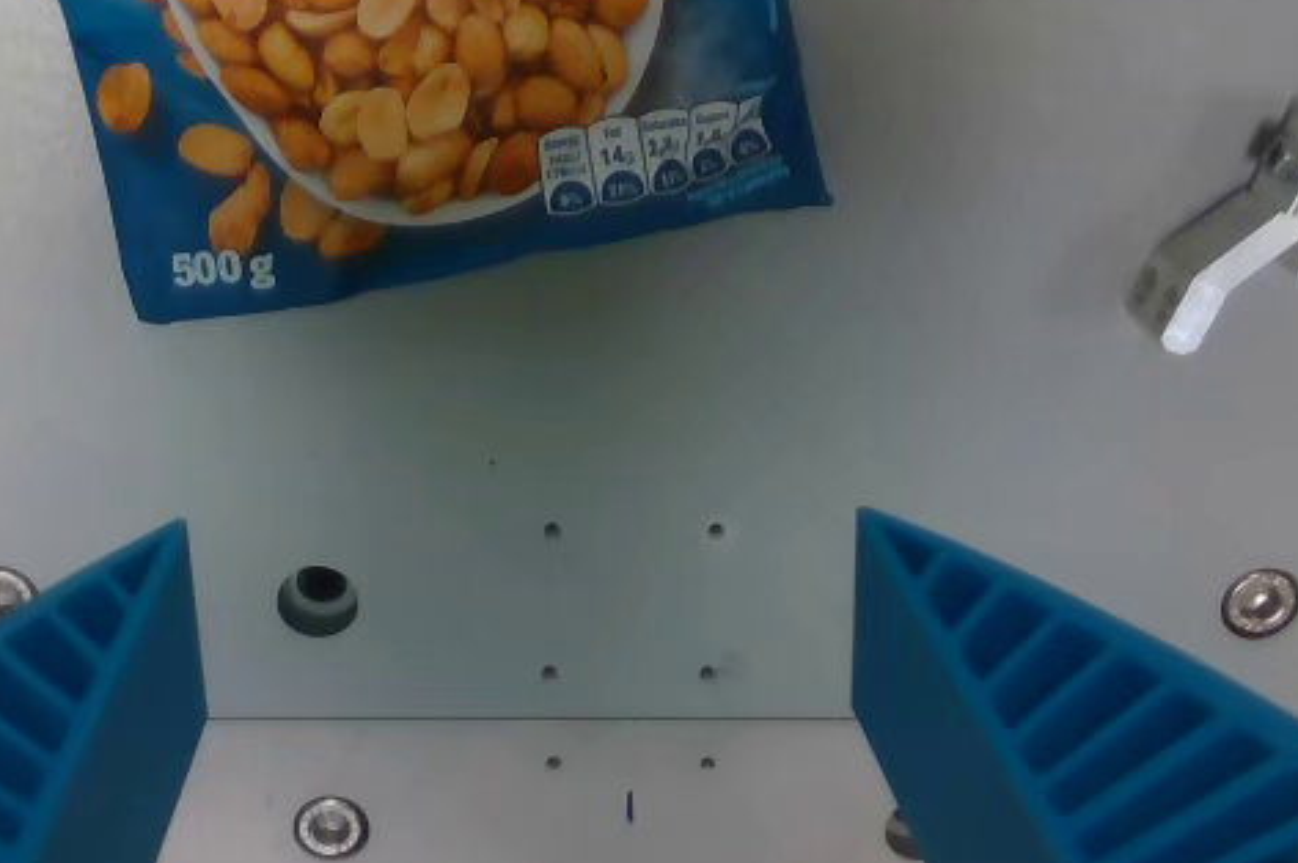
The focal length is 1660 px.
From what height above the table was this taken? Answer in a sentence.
The camera is at 32.7 centimeters.
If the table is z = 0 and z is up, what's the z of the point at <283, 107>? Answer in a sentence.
Its height is 2.1 centimeters.
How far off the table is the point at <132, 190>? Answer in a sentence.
Its height is 1.6 centimeters.
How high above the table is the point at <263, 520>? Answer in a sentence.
Its height is 0.0 centimeters.
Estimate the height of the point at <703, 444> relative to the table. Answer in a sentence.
Its height is 0.0 centimeters.
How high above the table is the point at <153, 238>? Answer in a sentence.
It's 1.9 centimeters up.
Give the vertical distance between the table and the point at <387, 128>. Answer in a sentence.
Its height is 2.3 centimeters.
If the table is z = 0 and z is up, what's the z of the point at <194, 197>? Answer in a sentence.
Its height is 1.8 centimeters.
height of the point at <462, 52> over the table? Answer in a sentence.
Its height is 2.5 centimeters.
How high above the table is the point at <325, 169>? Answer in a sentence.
Its height is 2.0 centimeters.
